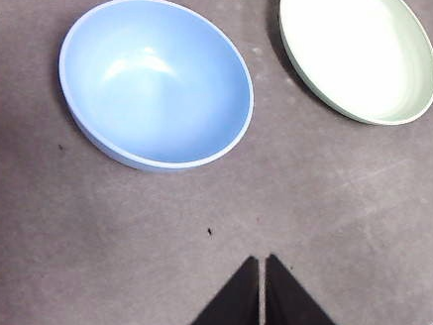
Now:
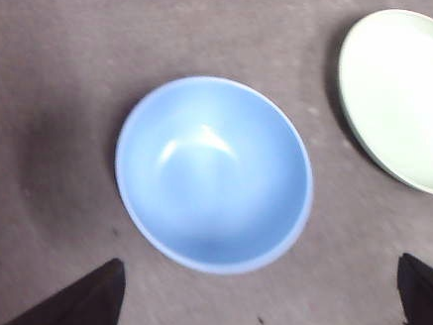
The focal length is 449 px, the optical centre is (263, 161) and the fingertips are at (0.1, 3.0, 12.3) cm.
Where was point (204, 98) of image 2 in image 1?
[146, 18]
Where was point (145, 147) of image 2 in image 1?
[88, 61]
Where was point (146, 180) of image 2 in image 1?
[92, 90]
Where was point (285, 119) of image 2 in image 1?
[227, 40]
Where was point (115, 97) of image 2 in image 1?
[59, 26]
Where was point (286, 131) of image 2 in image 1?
[229, 51]
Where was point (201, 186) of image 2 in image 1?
[146, 105]
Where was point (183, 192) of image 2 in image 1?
[129, 110]
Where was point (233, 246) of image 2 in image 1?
[179, 154]
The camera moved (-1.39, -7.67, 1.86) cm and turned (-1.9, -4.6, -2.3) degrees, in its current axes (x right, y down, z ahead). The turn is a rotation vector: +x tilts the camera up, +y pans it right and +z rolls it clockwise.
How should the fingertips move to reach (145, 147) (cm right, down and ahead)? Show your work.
Same point in image 1: (88, 61)
Lens distortion: small
Corrected for the turn = (88, 61) rotated by (1.9, 4.6, 2.3) degrees = (131, 42)
Parallax in y = 42 - 147 = -105 px
Pixels from centre = 42 - 161 = -119 px
Depth = (focal length * move down - pixels from centre * move ahead) / parallax = (449 * (-7.67) - (-119) * 1.86) / (-105) = (-3443.83 - (-221.34)) / (-105) = -3222.49 / (-105) = 30.7 cm
Right of the camera = (x - centre x) * depth / focal length = (145 - 263) * 30.7 / 449 = -8.1 cm
Down from the camera = (y - centre y) * depth / focal length = (147 - 161) * 30.7 / 449 = -1.0 cm
Offset = (right, down, depth) - fingertips = (-8.1, -1.0, 30.7) - (0.1, 3.0, 12.3) = (-8.2, -4.0, 18.4) cm
Would the fingertips close on that exact spot? no
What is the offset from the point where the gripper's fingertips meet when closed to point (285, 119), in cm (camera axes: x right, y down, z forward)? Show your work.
Same point in image 1: (227, 40)
Lens distortion: small
Corrected for the turn = (227, 40) rotated by (1.9, 4.6, 2.3) degrees = (268, 24)
Parallax in y = 24 - 119 = -95 px
Pixels from centre = 24 - 161 = -137 px
Depth = (focal length * move down - pixels from centre * move ahead) / parallax = (449 * (-7.67) - (-137) * 1.86) / (-95) = (-3443.83 - (-254.82)) / (-95) = -3189.01 / (-95) = 33.6 cm
Right of the camera = (x - centre x) * depth / focal length = (285 - 263) * 33.6 / 449 = 1.6 cm
Down from the camera = (y - centre y) * depth / focal length = (119 - 161) * 33.6 / 449 = -3.1 cm
Offset = (right, down, depth) - fingertips = (1.6, -3.1, 33.6) - (0.1, 3.0, 12.3) = (1.5, -6.1, 21.3) cm
Would the fingertips close on that exact spot? no
